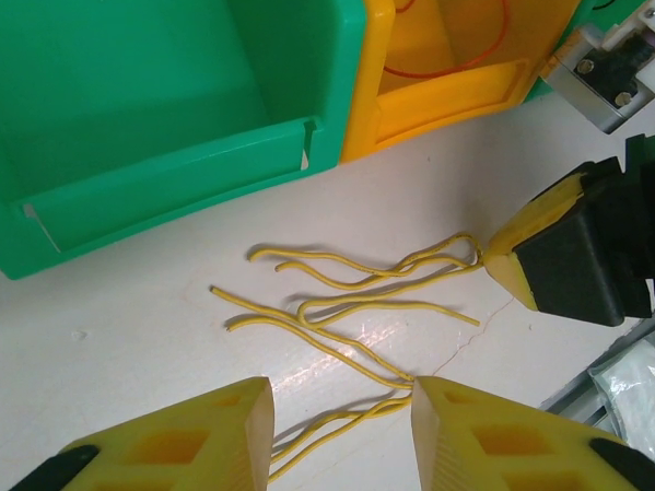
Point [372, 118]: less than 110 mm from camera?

No

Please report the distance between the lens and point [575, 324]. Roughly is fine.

301 mm

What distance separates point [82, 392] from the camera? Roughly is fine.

164 mm

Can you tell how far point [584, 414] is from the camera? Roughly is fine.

312 mm

